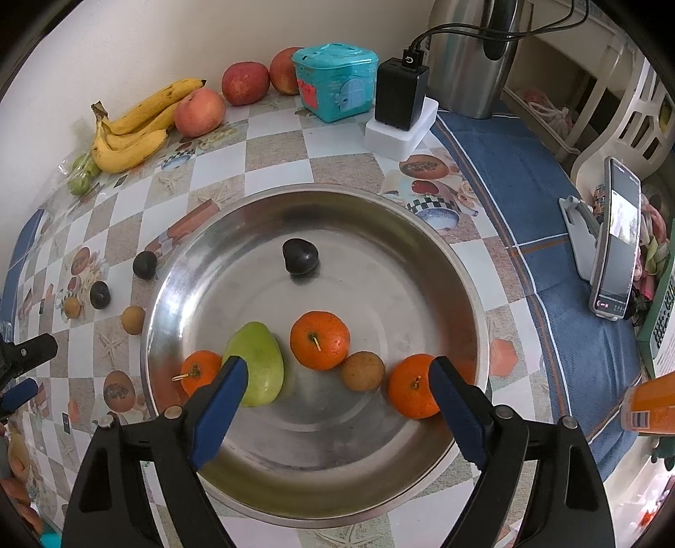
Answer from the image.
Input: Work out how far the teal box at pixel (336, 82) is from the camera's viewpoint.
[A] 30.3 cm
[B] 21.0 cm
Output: B
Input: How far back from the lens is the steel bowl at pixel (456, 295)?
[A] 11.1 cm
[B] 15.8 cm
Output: B
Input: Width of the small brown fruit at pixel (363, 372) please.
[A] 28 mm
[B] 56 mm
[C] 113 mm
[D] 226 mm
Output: A
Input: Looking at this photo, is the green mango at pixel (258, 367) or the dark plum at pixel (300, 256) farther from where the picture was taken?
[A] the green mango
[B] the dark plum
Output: B
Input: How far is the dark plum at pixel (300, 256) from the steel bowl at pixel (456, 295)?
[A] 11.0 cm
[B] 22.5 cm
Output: A
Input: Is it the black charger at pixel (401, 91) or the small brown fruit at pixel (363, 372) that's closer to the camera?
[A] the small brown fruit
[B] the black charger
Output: A
